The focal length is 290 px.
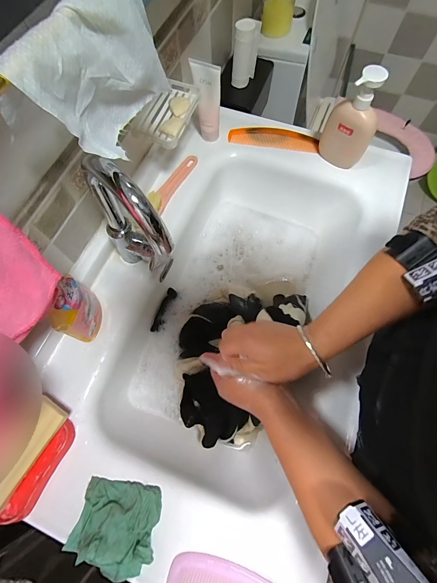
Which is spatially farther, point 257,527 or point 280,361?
point 257,527

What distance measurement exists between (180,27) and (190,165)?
9.77 inches

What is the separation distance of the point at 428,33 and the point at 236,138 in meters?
1.182

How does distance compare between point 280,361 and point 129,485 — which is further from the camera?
point 129,485

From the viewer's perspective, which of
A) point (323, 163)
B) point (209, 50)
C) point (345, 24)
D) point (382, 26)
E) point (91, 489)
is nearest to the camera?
point (91, 489)

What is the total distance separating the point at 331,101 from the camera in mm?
1170

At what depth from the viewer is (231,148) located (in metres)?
0.611

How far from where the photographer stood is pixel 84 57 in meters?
0.232

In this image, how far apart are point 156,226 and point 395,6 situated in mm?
1511

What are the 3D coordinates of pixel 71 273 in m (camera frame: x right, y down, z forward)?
(-0.245, -0.032, 0.484)

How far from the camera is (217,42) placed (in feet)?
2.324

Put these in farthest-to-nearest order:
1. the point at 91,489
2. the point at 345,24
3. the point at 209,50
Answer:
the point at 345,24
the point at 209,50
the point at 91,489

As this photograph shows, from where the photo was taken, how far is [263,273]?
63.7cm

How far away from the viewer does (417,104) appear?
136.5 cm

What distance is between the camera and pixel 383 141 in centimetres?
114.6

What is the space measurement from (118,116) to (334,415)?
0.476m

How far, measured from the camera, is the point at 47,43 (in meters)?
0.209

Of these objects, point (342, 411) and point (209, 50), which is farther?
point (209, 50)

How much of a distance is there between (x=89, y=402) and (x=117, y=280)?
19.6 centimetres

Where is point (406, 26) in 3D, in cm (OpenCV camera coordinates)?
(76.1, -107.5, 113.3)

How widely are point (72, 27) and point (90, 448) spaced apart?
48.7 cm

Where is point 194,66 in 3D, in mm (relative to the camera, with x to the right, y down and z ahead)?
(-41, -394, 490)

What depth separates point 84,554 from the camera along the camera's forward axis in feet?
1.231
